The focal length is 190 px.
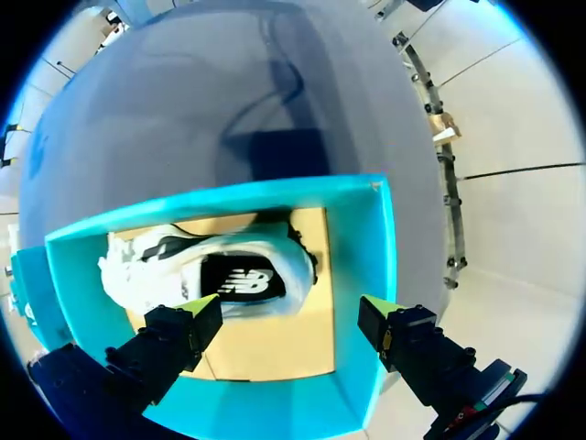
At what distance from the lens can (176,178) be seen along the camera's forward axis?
23.0cm

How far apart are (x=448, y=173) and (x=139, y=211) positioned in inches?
66.17

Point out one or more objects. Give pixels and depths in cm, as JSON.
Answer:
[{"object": "shoe", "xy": [211, 271], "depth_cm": 20.1}]

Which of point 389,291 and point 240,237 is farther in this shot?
point 240,237

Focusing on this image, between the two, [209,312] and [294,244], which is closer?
[209,312]

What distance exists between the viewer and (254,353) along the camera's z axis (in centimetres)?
24.6

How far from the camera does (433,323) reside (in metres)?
0.06

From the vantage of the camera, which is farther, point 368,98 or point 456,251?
point 456,251

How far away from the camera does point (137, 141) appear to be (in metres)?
0.22

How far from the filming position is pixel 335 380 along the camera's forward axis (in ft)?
0.78

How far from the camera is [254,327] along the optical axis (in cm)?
24.4

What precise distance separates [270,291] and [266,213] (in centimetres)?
9.7

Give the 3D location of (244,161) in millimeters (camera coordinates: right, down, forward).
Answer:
(-62, -82, 238)

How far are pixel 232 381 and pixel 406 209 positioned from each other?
1.347 ft

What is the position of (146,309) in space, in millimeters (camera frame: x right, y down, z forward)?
(-143, 83, 137)

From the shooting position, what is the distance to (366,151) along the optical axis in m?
0.25

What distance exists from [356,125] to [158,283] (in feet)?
1.04

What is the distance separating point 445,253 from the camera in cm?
27.9
